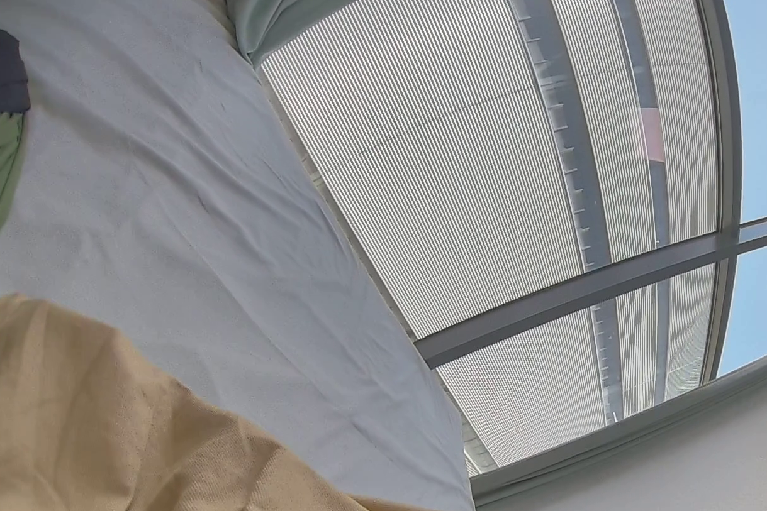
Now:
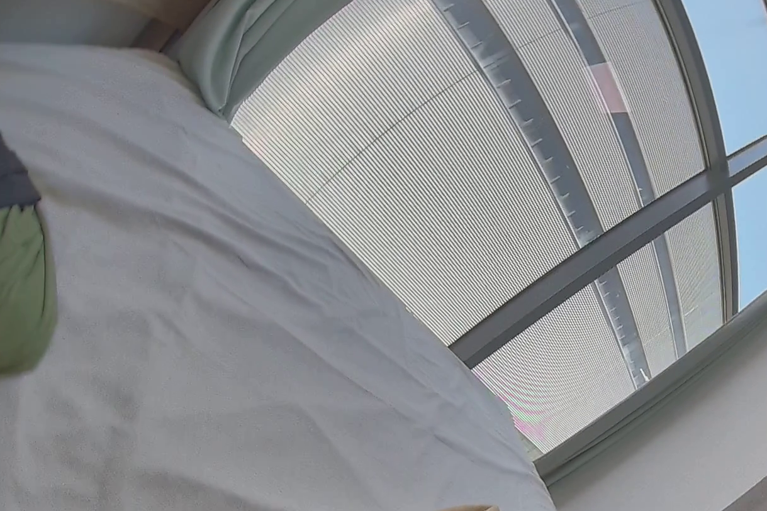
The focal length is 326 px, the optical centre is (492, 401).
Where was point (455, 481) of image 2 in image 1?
[357, 474]
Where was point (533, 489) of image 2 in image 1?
[456, 503]
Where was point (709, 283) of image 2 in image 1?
[695, 344]
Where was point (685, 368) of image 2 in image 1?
[651, 419]
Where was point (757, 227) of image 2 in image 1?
[757, 301]
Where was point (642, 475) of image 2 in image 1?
out of view
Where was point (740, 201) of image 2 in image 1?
[743, 270]
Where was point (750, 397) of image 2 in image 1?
[708, 465]
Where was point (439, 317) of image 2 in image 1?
[421, 309]
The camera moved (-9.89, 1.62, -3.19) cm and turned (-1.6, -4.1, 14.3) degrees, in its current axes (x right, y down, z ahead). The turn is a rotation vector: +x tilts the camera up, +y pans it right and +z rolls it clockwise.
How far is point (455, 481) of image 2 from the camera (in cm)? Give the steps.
In image 1: (357, 474)
Lens distortion: too large to triangulate
Depth by eye ≈ 63.0 cm
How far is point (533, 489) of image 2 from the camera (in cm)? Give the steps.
In image 1: (456, 503)
Lens distortion: small
Corrected for the turn = (456, 503) rotated by (1.6, 4.1, -14.3) degrees = (504, 496)
Parallax in x = 504 - 533 = -29 px
Pixels from centre = 504 - 492 = 12 px
Depth = (focal length × move right - pixels from centre × move ahead) / parallax = (326 × (-9.89) - 12 × (-3.19)) / (-29) = (-3224.14 - (-38.28)) / (-29) = -3185.86 / (-29) = 109.9 cm
